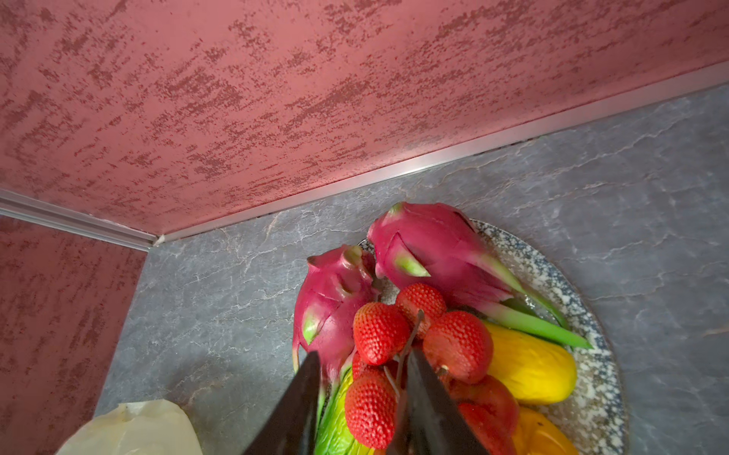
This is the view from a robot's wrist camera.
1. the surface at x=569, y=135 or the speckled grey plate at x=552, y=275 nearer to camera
speckled grey plate at x=552, y=275
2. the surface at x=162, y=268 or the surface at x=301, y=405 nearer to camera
surface at x=301, y=405
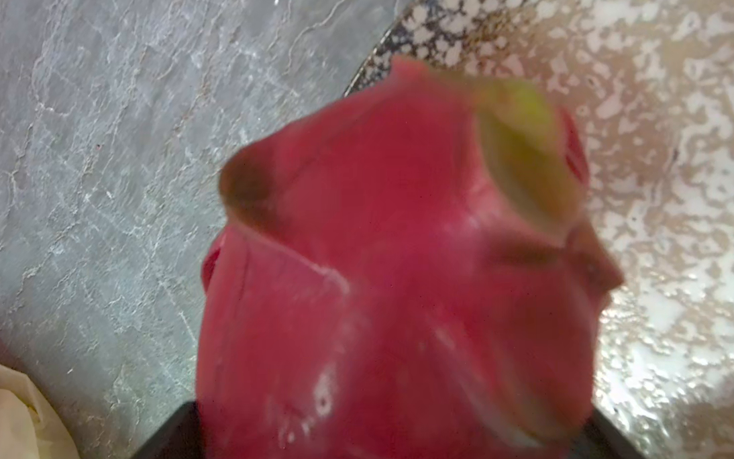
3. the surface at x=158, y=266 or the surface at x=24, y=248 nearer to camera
surface at x=158, y=266
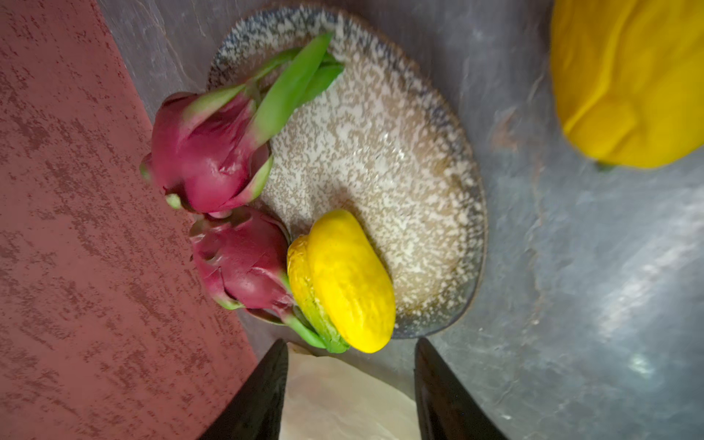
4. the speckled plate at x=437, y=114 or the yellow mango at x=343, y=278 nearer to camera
speckled plate
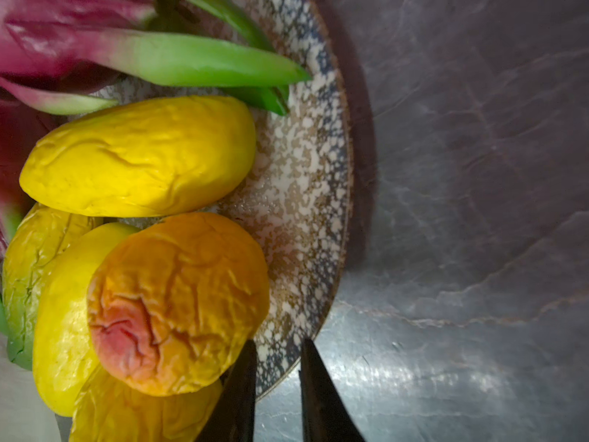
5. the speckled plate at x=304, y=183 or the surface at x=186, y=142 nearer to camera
surface at x=186, y=142
